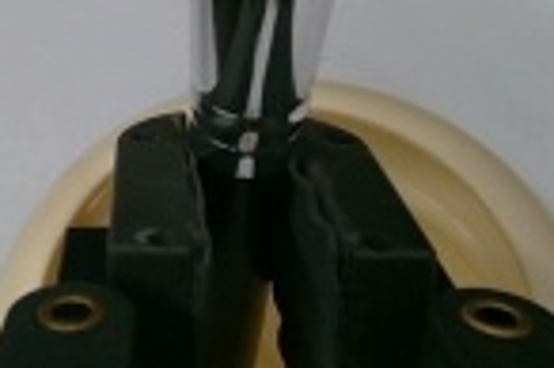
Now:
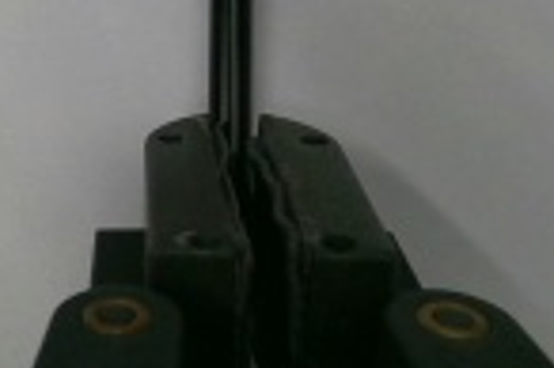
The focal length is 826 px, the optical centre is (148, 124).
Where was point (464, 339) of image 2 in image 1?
on the gripper
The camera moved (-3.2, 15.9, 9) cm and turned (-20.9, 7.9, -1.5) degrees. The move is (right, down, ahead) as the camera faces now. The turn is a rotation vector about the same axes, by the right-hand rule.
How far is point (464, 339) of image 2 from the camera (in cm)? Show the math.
In image 1: it moves with the camera, so can't triangulate
Estimated depth ≈ 6.8 cm
